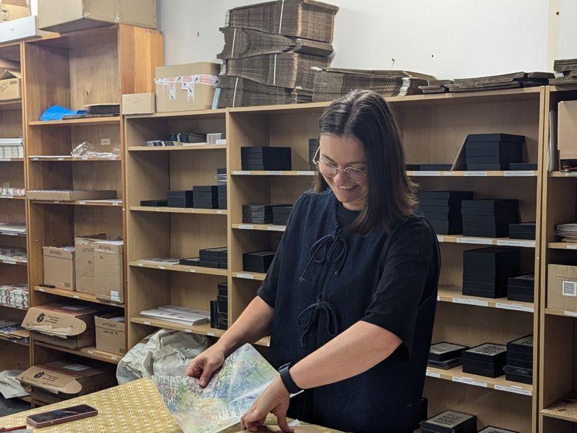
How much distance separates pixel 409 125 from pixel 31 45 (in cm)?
271

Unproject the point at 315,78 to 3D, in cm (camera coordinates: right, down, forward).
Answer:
(13, -65, 355)

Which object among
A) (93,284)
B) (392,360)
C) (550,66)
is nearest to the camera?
(392,360)

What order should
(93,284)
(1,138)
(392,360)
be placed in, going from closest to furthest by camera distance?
(392,360) → (93,284) → (1,138)

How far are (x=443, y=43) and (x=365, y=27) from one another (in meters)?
0.45

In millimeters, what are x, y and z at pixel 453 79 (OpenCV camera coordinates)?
(758, -628, 3422)

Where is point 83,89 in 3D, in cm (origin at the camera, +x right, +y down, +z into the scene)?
(-135, -83, 508)

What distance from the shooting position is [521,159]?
308cm

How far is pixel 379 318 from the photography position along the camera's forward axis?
1647mm

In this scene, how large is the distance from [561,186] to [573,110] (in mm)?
332

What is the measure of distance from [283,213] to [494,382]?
1.31m

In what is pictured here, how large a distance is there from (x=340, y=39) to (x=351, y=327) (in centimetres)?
244

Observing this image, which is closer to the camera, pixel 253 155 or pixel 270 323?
pixel 270 323

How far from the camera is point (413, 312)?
169 cm

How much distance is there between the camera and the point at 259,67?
375cm

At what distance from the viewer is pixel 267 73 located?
3731mm

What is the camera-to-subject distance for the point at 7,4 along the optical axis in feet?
17.3

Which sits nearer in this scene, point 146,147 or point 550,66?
point 550,66

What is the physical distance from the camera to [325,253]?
6.26 ft

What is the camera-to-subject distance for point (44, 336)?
491 cm

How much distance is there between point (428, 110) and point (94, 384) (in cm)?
272

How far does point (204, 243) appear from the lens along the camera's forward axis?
14.6 feet
